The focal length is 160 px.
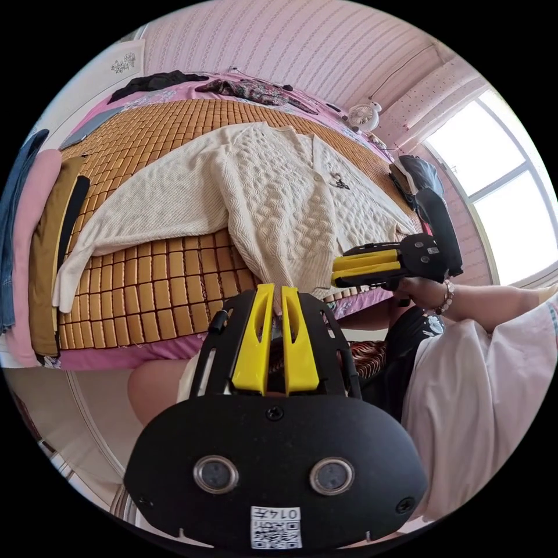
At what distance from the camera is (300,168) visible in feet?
1.06

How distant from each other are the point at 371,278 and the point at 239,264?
16.9 cm

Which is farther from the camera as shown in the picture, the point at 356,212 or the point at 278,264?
the point at 356,212

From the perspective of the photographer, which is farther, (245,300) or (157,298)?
(157,298)

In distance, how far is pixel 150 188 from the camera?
7.21 inches

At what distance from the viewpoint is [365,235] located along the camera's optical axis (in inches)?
13.43

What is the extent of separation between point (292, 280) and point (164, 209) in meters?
0.22

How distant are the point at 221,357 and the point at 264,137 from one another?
47.3cm

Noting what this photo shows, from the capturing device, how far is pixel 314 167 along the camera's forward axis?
0.35 m

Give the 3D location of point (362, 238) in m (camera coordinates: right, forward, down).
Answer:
(0.182, 0.330, -0.102)

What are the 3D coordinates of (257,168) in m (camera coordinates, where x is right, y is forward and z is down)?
(-0.044, 0.275, -0.229)

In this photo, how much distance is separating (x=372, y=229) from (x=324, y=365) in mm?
404

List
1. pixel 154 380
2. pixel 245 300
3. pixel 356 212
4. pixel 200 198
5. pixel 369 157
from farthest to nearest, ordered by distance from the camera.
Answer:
pixel 369 157 → pixel 356 212 → pixel 200 198 → pixel 154 380 → pixel 245 300

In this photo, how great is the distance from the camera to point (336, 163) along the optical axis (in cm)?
41.9

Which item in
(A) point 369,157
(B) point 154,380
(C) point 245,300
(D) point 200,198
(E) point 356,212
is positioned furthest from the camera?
(A) point 369,157

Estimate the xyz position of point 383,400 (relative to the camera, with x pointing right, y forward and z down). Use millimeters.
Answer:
(150, 175, 169)

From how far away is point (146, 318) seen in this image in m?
0.16

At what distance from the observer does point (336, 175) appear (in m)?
0.38

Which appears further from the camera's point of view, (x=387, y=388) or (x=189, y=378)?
(x=387, y=388)

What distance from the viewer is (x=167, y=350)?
0.17 meters

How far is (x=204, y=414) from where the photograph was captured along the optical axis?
0.04 m

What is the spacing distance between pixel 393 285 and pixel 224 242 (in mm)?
232

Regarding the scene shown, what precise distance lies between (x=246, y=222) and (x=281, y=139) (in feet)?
1.11
